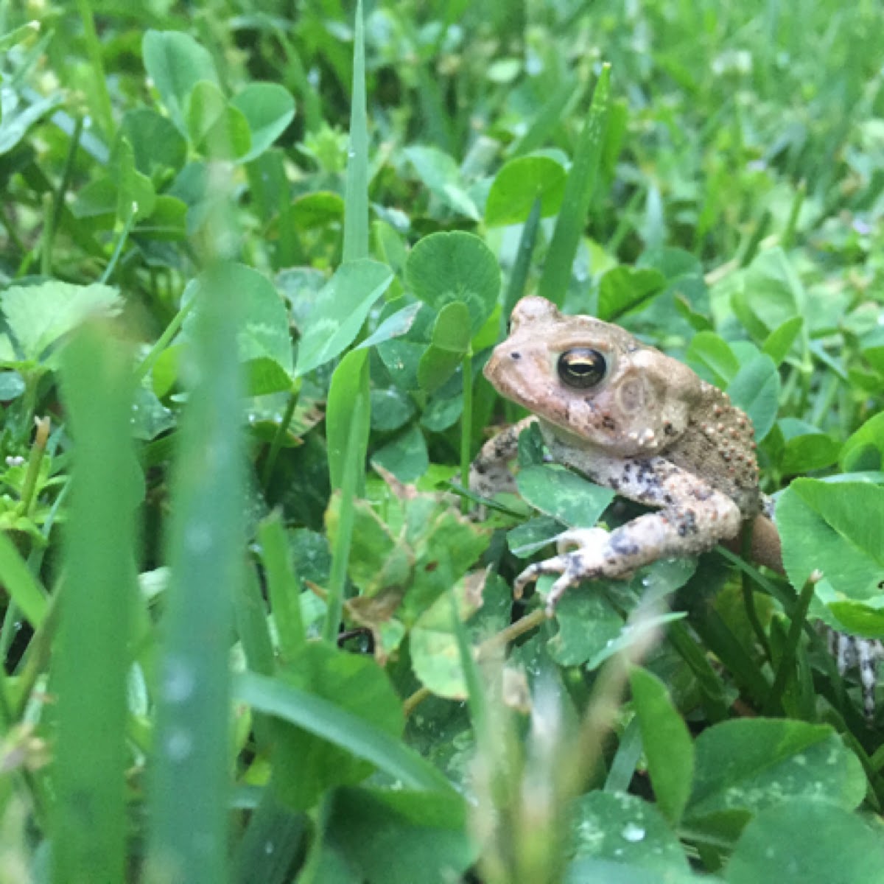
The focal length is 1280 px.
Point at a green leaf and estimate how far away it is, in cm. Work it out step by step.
Pixel: (576, 195)
Edge pixels: (549, 300), (610, 66)
Size in pixels = √((610 - 549)² + (300 - 66)²) = 242 px
Actual size ≈ 2.8 cm
Depth = focal length · actual size / size in pixels = 1280 · 2.8 / 242 = 14.8 cm
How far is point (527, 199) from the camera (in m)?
0.16
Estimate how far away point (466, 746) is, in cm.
9.9
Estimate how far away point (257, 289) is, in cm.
12.3
